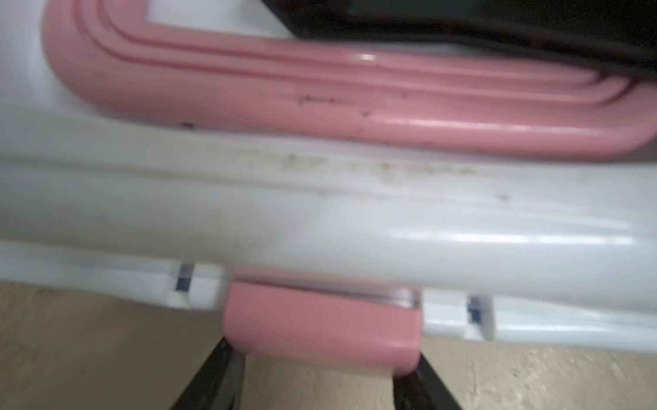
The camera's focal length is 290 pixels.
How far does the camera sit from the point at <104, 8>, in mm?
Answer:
57 mm
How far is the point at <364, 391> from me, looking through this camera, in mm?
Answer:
148 mm
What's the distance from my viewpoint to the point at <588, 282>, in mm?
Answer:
50 mm
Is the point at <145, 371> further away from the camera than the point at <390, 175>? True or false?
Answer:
True
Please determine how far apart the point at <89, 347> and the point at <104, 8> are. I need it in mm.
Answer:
158 mm
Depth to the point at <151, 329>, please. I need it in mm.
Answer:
152 mm
